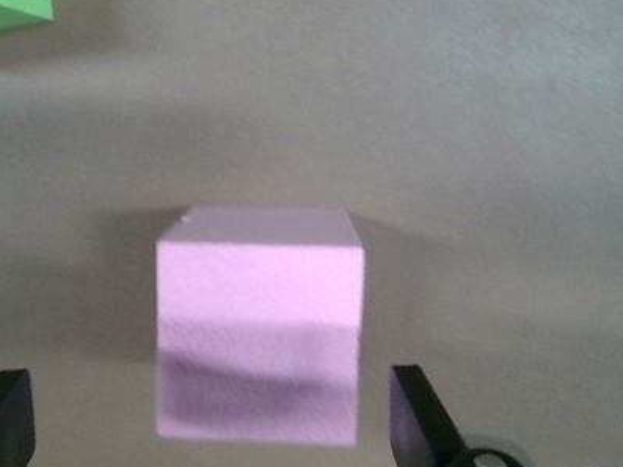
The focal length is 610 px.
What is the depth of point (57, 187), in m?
0.235
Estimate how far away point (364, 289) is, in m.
0.233
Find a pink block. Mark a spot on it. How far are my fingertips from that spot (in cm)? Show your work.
Where the fingertips would meet: at (213, 375), depth ≈ 16.4 cm
Pink block: at (259, 323), depth ≈ 15.9 cm
Ahead = object depth − fingertip depth = 15.9 − 16.4 = -0.5 cm
Right of the fingertips ≈ 1.2 cm
Down from the fingertips ≈ -1.5 cm
Total distance = √(ahead² + right² + down²) = √((-0.5)² + 1.2² + (-1.5)²) = 2.0 cm
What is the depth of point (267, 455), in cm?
24.3
